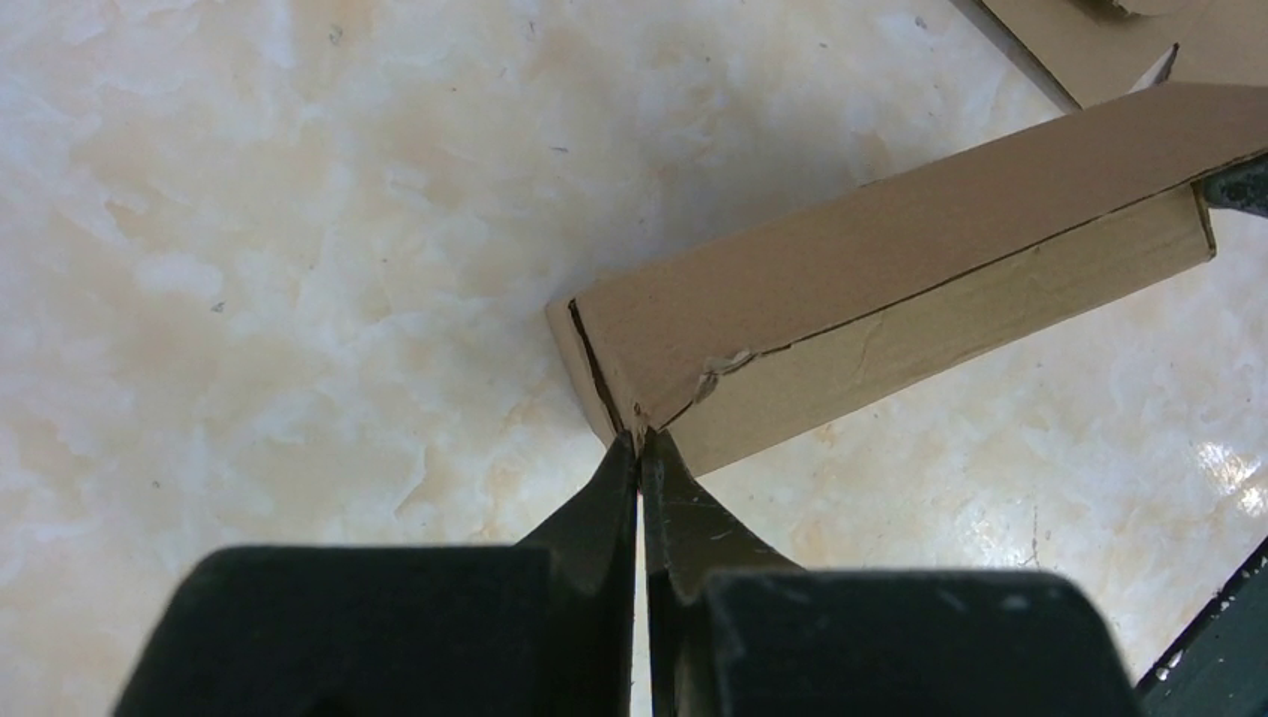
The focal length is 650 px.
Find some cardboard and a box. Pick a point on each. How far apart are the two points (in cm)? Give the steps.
Cardboard: pixel (763, 332), depth ≈ 14.5 cm
Box: pixel (1098, 41), depth ≈ 27.1 cm
Difference across the image ≈ 21.0 cm
Depth difference = 27.1 − 14.5 = 12.6 cm
Total distance = √(difference across the image² + depth difference²) = √(21.0² + 12.6²) = 24.5 cm
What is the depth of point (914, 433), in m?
0.27
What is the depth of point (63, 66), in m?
0.20
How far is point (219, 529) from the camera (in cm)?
22.3
